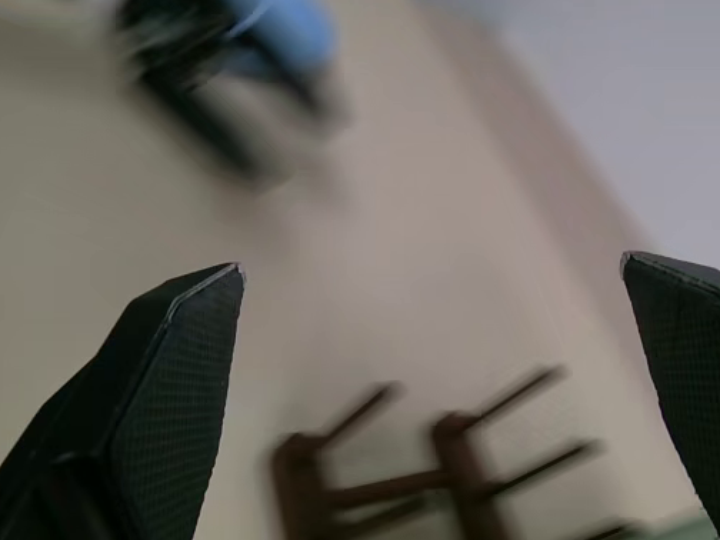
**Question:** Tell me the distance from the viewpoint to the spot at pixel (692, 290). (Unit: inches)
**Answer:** Roughly 3.1 in from the viewpoint.

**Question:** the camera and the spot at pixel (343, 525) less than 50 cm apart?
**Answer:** Yes

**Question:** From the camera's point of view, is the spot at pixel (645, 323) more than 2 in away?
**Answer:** Yes

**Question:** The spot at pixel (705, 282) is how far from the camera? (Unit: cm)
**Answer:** The camera is 7.6 cm from the spot at pixel (705, 282).

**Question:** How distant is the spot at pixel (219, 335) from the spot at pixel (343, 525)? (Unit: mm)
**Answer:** Looks like 214 mm.

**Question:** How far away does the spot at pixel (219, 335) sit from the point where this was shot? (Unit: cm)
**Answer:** I'd estimate 9.2 cm.

